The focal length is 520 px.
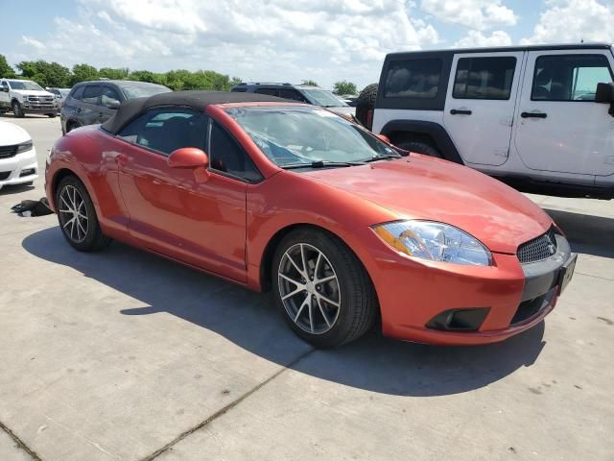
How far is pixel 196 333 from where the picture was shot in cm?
316

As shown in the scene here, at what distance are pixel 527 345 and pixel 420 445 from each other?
4.10ft

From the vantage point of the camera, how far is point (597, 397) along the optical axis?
262 cm

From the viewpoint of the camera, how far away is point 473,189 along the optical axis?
336cm

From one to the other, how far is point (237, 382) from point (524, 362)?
160cm

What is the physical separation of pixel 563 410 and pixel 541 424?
0.20 m

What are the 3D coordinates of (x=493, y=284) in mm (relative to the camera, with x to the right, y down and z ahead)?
(921, 268, 2553)

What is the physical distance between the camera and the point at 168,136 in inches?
150

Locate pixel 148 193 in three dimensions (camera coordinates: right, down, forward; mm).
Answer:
(-1162, -270, 3783)

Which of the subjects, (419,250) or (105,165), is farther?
(105,165)

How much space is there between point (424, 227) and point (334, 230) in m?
0.47

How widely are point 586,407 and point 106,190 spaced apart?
358 centimetres

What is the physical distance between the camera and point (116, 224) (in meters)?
4.13

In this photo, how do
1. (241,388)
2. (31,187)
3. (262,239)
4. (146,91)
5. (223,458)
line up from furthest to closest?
1. (146,91)
2. (31,187)
3. (262,239)
4. (241,388)
5. (223,458)

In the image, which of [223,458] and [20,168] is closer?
[223,458]

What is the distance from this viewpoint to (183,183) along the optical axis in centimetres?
350

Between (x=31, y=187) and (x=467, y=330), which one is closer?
(x=467, y=330)

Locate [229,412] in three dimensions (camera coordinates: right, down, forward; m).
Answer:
(-0.36, 0.85, 2.40)

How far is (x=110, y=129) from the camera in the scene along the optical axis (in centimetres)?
428

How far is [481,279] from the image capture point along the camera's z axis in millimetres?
2535

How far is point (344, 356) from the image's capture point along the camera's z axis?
292 cm

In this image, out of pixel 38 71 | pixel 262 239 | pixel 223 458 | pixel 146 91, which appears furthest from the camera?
pixel 38 71

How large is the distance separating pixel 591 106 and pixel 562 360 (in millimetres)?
3477
